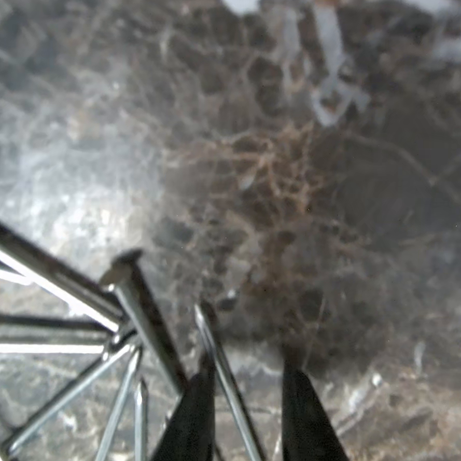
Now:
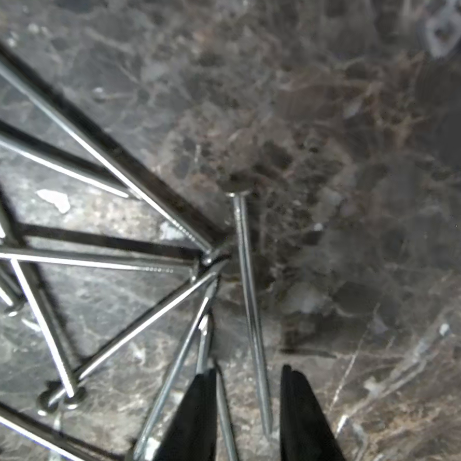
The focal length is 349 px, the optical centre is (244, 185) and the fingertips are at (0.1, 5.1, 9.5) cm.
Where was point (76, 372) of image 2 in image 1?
[7, 443]
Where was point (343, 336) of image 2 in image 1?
[274, 393]
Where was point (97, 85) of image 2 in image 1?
out of view
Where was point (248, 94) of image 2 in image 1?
[136, 173]
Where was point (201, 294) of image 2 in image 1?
[124, 363]
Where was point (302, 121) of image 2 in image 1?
[196, 196]
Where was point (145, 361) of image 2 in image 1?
[77, 427]
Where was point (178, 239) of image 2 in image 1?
[88, 314]
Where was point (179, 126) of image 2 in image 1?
[68, 208]
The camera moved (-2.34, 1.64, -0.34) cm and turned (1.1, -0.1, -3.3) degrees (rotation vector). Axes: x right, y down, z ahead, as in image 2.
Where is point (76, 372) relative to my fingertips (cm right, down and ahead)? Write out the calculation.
In image 1: (7, 443)
Lens distortion: small
With the camera's turn undone = (7, 443) rotated by (-1.1, 0.1, 3.3) degrees = (-10, 439)
Shift in x = -10 - 76 = -86 px
Pixels from centre = -10 - 244 = -254 px
Depth = (focal length * move right - pixels from centre * move ahead) / shift = (349 * (-2.34) - (-254) * (-0.34)) / (-86) = (-816.66 - 86.36) / (-86) = -903.02 / (-86) = 10.5 cm
Right of the camera ≈ -5.1 cm
Down from the camera ≈ 5.2 cm
Offset = (right, down, depth) - fingertips = (-5.1, 5.2, 10.5) - (0.1, 5.1, 9.5) = (-5.2, 0.1, 1.0) cm
Between the fingers? no
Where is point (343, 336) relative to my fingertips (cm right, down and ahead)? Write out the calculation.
In image 1: (274, 393)
Lens distortion: small
With the camera's turn undone = (274, 393) rotated by (-1.1, 0.1, 3.3) degrees = (263, 404)
Shift in x = 263 - 343 = -80 px
Pixels from centre = 263 - 244 = 19 px
Depth = (focal length * move right - pixels from centre * move ahead) / shift = (349 * (-2.34) - 19 * (-0.34)) / (-80) = (-816.66 - (-6.46)) / (-80) = -810.2 / (-80) = 10.1 cm
Right of the camera ≈ 2.9 cm
Down from the camera ≈ 4.1 cm
Offset = (right, down, depth) - fingertips = (2.9, 4.1, 10.1) - (0.1, 5.1, 9.5) = (2.8, -1.0, 0.6) cm
Between the fingers? maybe
